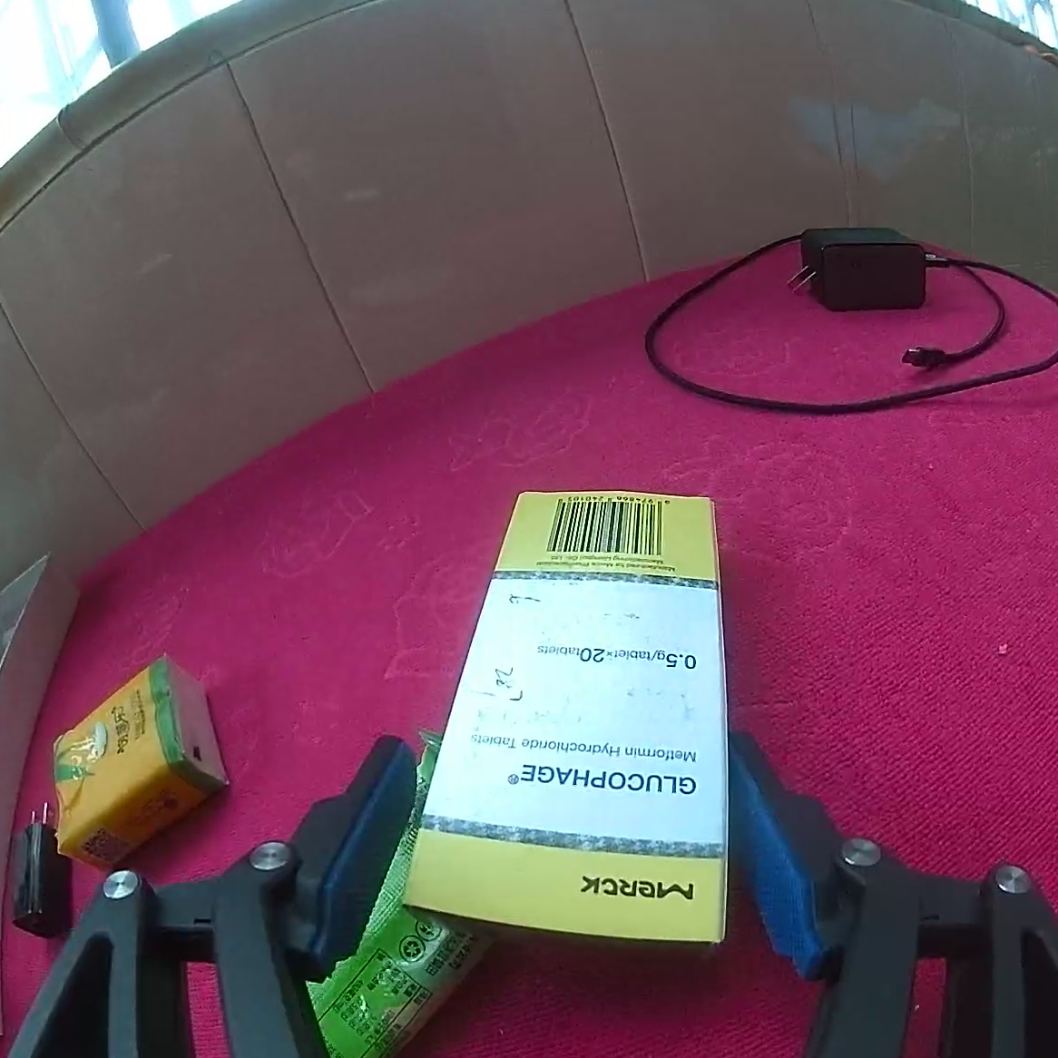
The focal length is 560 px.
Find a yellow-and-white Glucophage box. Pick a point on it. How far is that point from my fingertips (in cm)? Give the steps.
Where the fingertips would meet: at (569, 752), depth ≈ 12.9 cm
Yellow-and-white Glucophage box: at (597, 735), depth ≈ 10.5 cm
Ahead = object depth - fingertip depth = 10.5 - 12.9 = -2.4 cm
Right of the fingertips ≈ 0.5 cm
Down from the fingertips ≈ -1.0 cm
Straight-line distance = √(ahead² + right² + down²) = √((-2.4)² + 0.5² + (-1.0)²) = 2.6 cm
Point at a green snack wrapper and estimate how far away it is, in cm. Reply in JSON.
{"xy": [381, 990], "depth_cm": 9.5}
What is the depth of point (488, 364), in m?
0.302
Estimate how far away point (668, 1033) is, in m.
0.086
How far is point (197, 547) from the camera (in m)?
0.266
